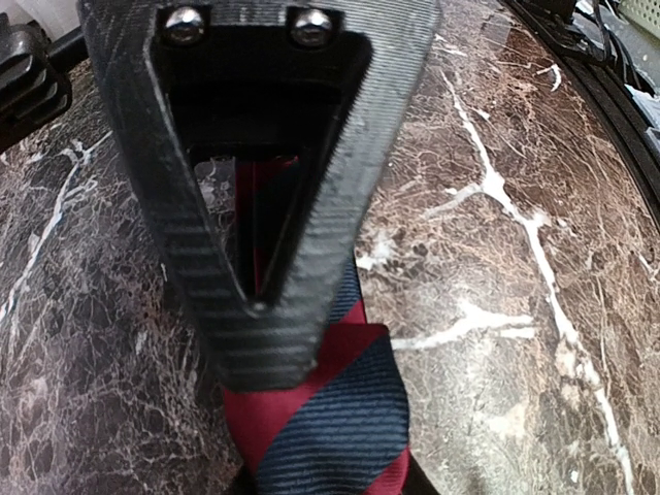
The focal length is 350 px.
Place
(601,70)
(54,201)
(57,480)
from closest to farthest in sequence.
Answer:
(57,480), (54,201), (601,70)

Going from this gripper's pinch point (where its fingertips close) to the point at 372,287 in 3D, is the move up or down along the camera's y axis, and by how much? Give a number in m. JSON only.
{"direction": "up", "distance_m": 0.040}

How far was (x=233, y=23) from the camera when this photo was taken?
0.158ft

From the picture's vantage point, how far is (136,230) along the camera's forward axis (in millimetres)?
140

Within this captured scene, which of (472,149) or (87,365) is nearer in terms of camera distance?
(87,365)

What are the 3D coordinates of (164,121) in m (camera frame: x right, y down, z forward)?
(-0.024, -0.020, 0.048)

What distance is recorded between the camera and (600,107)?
7.75 inches

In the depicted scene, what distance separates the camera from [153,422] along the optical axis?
3.92 inches

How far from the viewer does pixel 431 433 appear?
98 mm

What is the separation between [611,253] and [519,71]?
0.156 metres

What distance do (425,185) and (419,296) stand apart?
54 mm

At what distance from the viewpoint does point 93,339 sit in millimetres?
114

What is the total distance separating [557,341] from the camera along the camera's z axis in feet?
0.367

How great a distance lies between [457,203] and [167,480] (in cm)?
14.9

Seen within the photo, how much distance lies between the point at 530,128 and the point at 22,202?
300 millimetres

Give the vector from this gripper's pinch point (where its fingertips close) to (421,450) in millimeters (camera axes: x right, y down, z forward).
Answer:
(29, 9, 4)

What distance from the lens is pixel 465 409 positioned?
102 mm

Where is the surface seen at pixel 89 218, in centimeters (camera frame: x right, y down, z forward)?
(-11.1, -1.5, 14.4)

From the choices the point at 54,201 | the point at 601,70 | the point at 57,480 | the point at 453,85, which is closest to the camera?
the point at 57,480

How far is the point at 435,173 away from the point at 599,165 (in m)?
0.116

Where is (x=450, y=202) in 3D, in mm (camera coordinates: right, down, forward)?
(56, -20, 146)

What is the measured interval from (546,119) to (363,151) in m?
0.196

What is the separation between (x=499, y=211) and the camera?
14.3 cm

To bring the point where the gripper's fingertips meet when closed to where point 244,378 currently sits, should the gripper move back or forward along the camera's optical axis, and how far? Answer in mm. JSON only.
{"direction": "back", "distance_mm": 35}

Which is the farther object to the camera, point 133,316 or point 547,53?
point 547,53

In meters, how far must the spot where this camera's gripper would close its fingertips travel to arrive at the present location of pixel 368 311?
0.045

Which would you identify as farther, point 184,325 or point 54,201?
point 54,201
